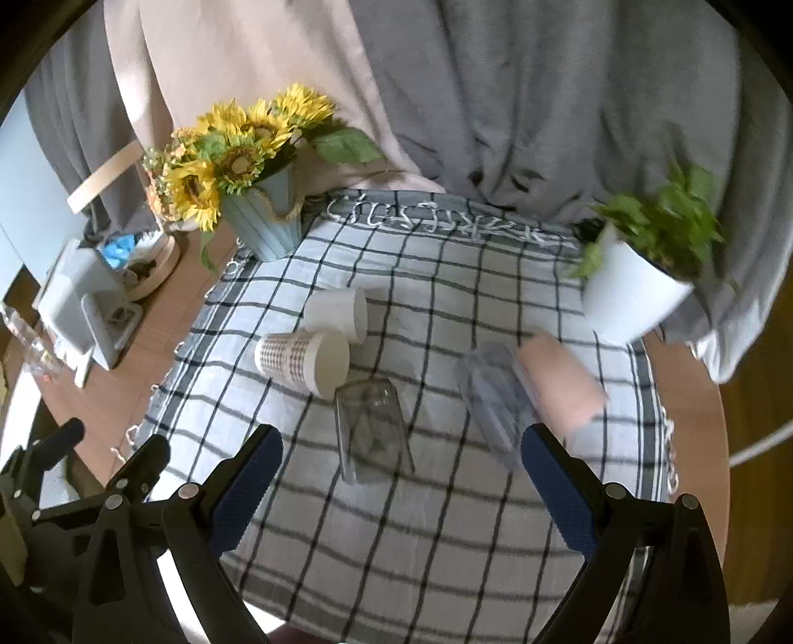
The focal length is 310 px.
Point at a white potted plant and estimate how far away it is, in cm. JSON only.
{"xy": [643, 264], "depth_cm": 24.2}
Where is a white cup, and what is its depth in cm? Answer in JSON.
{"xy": [340, 309], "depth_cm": 32.5}
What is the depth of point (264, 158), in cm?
27.0
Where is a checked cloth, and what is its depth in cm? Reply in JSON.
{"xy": [452, 551], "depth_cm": 24.2}
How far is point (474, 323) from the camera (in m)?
0.385
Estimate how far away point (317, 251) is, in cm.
47.4
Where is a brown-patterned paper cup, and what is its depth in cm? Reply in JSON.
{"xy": [312, 363], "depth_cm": 28.1}
